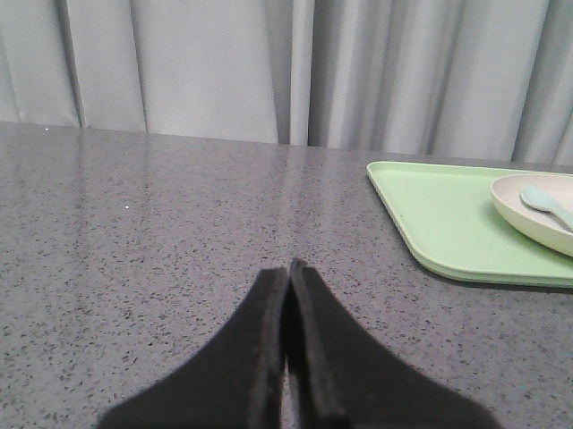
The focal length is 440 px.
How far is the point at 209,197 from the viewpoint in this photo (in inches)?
17.09

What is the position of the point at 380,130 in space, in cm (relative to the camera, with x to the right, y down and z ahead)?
(14.3, -9.9, 67.3)

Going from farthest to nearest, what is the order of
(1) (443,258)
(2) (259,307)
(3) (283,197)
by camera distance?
(3) (283,197) > (1) (443,258) > (2) (259,307)

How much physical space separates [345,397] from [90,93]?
0.656 m

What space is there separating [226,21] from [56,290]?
43.9 cm

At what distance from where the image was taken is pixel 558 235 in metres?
0.338

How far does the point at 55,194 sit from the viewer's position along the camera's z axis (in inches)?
16.29

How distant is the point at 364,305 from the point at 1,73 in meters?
0.609

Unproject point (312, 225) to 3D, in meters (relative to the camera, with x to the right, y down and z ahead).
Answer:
(0.023, 0.028, 0.389)

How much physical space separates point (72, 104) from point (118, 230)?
36.8 centimetres

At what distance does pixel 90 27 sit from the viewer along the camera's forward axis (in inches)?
23.22

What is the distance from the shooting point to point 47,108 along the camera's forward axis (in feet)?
2.081

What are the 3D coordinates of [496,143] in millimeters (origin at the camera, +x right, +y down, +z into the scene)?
(312, -77, 659)

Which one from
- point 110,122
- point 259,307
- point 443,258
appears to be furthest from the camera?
point 110,122

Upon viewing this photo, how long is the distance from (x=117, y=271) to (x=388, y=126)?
48.0 cm

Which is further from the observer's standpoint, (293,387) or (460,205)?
(460,205)

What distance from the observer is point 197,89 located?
24.76 inches

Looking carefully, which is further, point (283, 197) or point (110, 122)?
point (110, 122)

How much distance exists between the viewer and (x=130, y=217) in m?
0.377

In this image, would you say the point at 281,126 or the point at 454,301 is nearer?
the point at 454,301

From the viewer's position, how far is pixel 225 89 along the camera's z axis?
62.8 centimetres

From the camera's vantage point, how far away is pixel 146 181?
0.461 metres

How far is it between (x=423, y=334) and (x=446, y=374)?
0.031 meters
